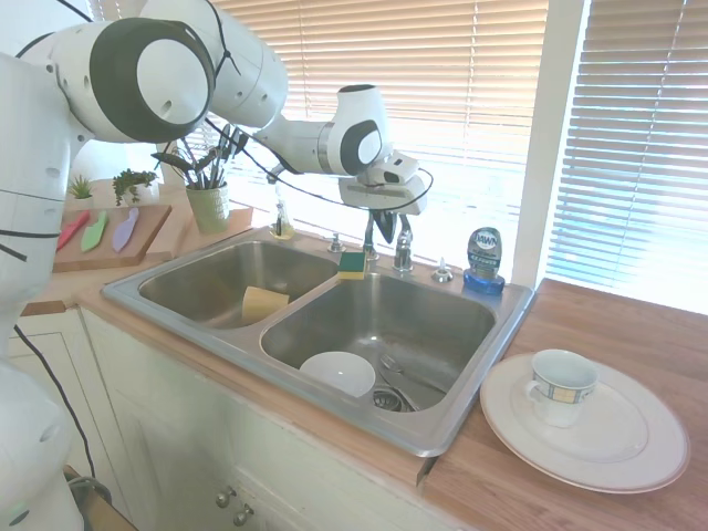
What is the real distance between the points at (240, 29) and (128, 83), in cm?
18.7
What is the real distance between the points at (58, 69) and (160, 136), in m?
0.104
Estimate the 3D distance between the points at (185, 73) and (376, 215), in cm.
58.8
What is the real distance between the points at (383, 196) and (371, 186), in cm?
3.3
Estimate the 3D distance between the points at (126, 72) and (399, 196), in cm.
56.9
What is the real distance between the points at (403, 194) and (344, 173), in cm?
15.1
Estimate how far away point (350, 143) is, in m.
0.704
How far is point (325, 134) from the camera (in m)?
0.719
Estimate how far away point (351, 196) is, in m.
0.926
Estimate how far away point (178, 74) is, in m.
0.367
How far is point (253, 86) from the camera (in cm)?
51.3
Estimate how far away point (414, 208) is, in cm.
83.5
